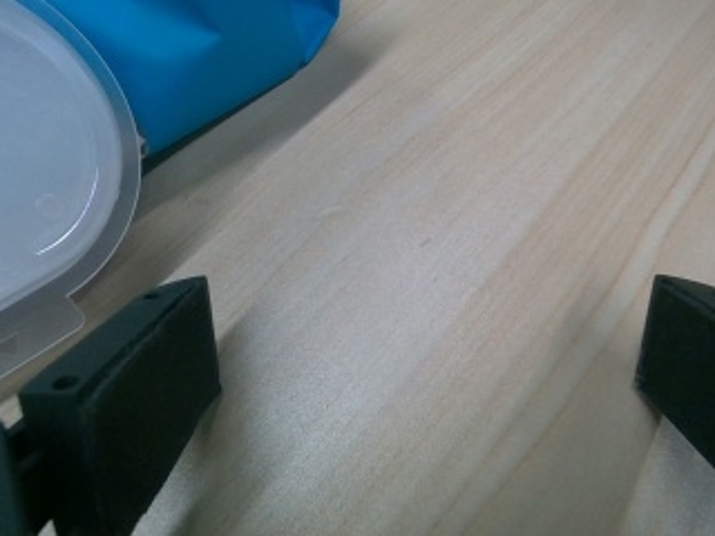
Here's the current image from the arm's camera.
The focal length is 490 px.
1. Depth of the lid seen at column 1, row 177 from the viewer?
91 mm.
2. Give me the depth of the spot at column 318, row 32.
139 mm.
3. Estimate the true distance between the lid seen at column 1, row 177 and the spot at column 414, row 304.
83 mm.
